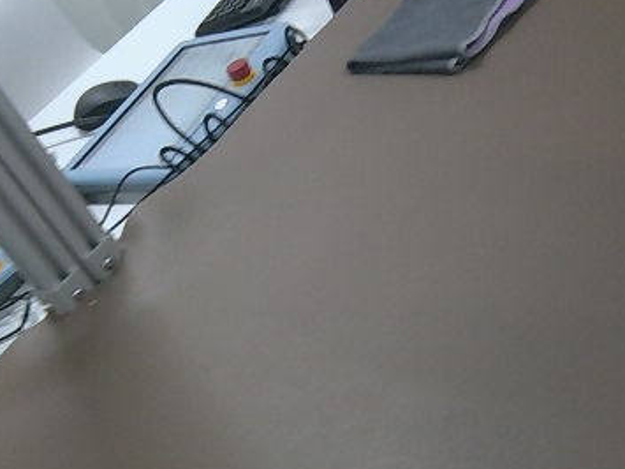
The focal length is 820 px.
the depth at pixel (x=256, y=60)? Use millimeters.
Pixel (x=256, y=60) sits about 1003 mm away.
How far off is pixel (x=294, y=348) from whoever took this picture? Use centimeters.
Somewhere near 46.3 cm.
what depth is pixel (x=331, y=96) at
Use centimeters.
71.4 cm or so.
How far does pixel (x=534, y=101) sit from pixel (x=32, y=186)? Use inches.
About 14.0 in, straight-line.
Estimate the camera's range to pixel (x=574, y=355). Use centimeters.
Maybe 38.7 cm.
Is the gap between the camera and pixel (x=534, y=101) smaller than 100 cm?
Yes.
